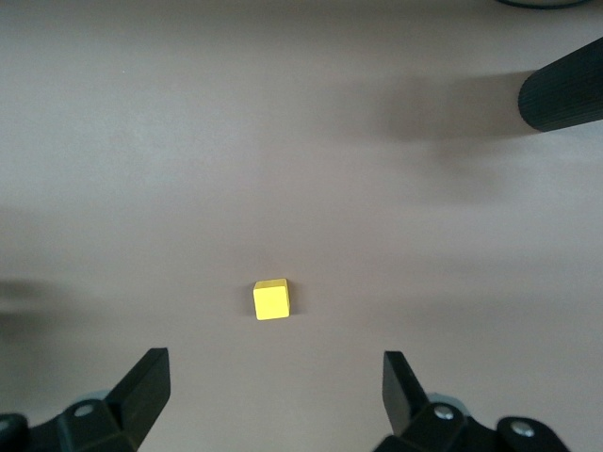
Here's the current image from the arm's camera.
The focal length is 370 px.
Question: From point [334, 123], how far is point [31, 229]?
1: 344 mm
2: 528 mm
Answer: 2

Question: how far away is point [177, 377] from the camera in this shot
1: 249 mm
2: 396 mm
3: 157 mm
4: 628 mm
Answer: 4

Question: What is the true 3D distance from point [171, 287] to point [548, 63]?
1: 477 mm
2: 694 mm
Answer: 2

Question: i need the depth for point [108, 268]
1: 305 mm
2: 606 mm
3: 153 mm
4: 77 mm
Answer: 2

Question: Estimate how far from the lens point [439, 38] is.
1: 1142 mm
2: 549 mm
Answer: 2

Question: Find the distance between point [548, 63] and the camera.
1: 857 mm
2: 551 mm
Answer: 2

